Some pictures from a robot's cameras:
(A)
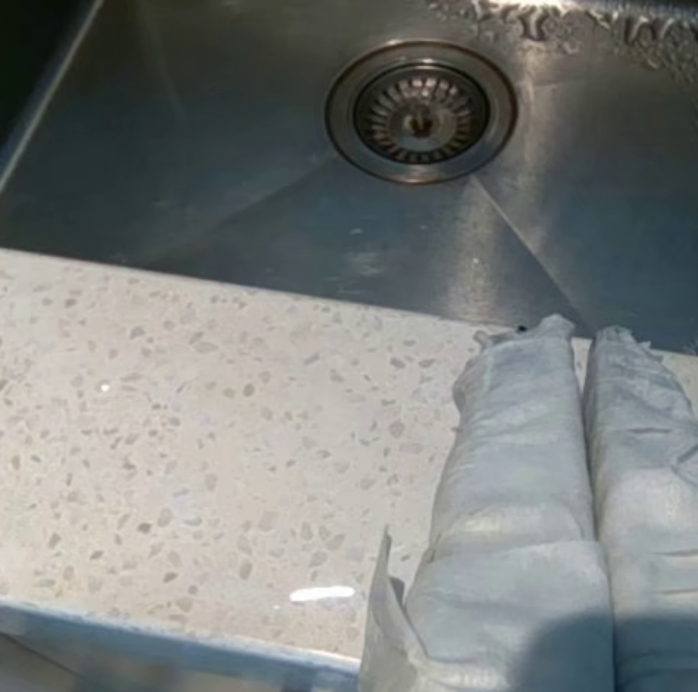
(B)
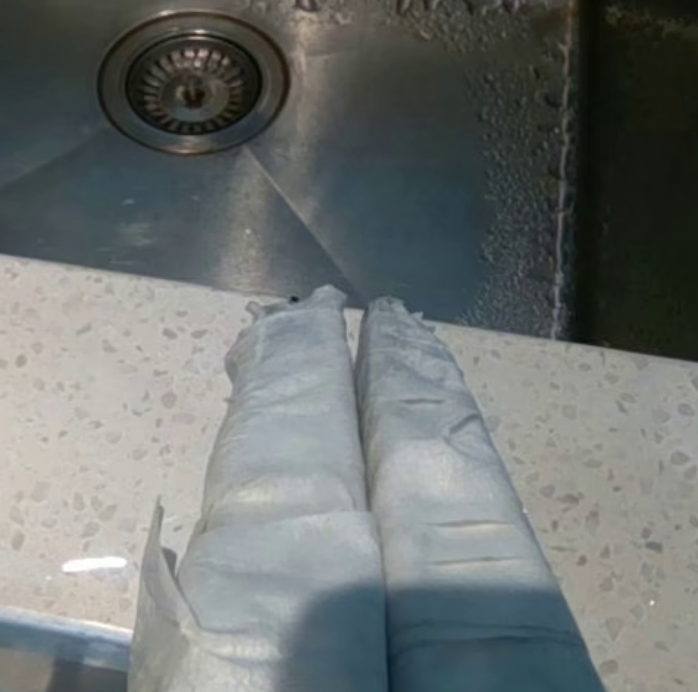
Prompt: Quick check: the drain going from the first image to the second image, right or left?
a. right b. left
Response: b. left

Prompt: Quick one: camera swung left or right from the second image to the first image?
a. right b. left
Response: b. left

